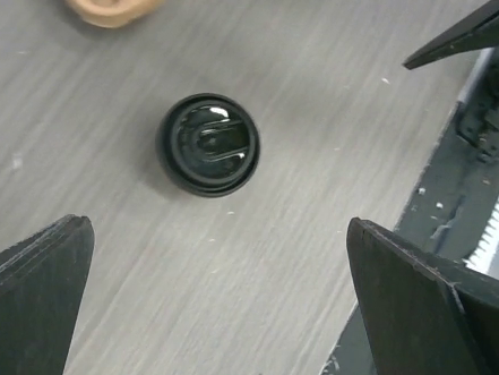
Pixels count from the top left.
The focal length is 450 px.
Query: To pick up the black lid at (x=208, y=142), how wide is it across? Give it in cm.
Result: ~8.5 cm
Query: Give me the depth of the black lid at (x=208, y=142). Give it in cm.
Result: ~36.6 cm
